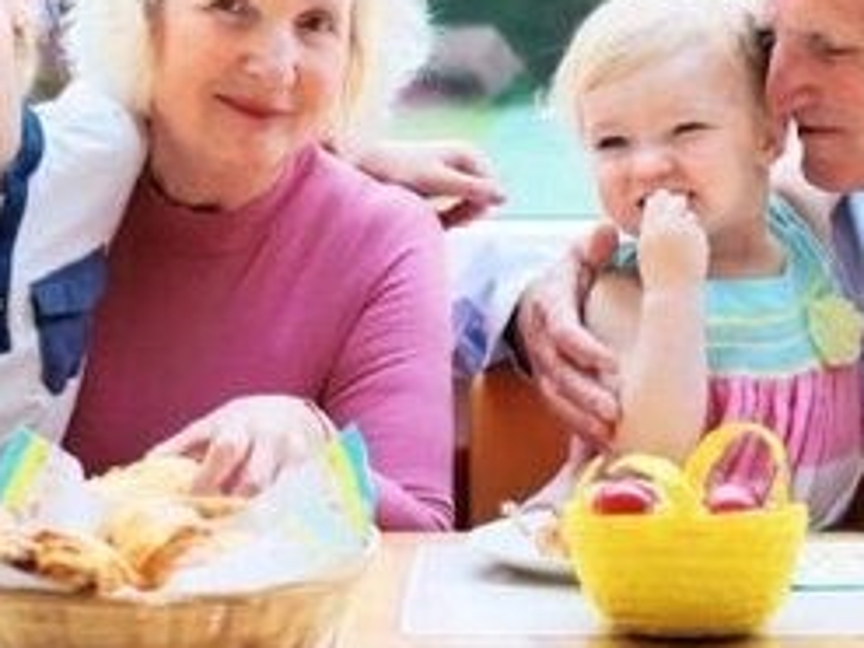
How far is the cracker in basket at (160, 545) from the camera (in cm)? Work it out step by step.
Edge pixels: (104, 533), (216, 533)
Physical span ≈ 6.7 cm
Apparent span = 216 − 104 = 112 px
Focal length ≈ 3500 px
Distance from the camera = focal length × physical span / apparent span = 3500 × 6.7 / 112 = 209.4 cm
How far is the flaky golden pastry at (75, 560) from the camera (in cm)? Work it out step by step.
Edge pixels: (0, 551), (137, 585)
Physical span ≈ 8.3 cm
Apparent span = √((137 − 0)² + (585 − 551)²) = 141 px
Distance from the camera = focal length × physical span / apparent span = 3500 × 8.3 / 141 = 206.0 cm
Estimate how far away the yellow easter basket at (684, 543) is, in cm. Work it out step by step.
Edge pixels: (559, 529), (809, 529)
Physical span ≈ 15.6 cm
Apparent span = 809 − 559 = 250 px
Distance from the camera = focal length × physical span / apparent span = 3500 × 15.6 / 250 = 218.4 cm
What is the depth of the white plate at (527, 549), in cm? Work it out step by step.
Edge pixels: (471, 544), (562, 544)
Physical span ≈ 6.3 cm
Apparent span = 562 − 471 = 91 px
Distance from the camera = focal length × physical span / apparent span = 3500 × 6.3 / 91 = 242.3 cm
